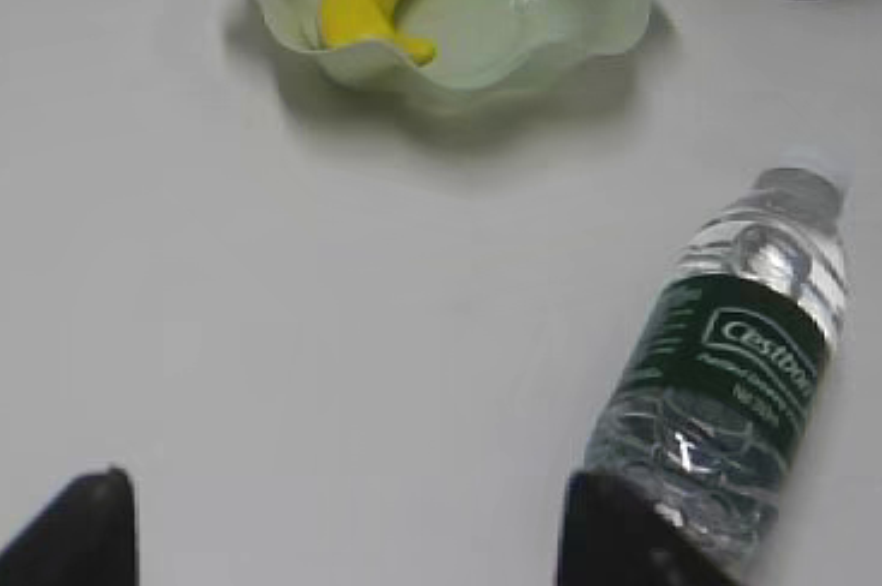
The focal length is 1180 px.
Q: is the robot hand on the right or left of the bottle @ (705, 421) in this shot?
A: Left.
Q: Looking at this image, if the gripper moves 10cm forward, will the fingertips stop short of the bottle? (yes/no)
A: Yes.
